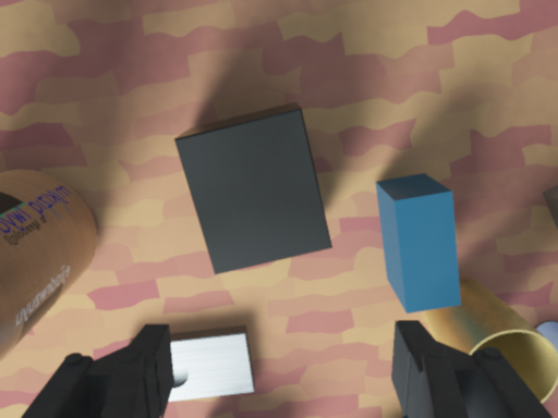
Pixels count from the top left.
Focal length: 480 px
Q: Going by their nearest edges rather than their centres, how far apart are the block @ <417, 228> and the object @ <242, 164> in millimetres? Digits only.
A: 30
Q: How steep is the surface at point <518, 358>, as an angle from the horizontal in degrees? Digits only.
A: 87
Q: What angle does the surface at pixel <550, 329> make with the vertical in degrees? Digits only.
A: 90
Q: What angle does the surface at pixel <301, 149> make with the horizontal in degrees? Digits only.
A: 0
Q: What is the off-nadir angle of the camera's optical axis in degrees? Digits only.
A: 16
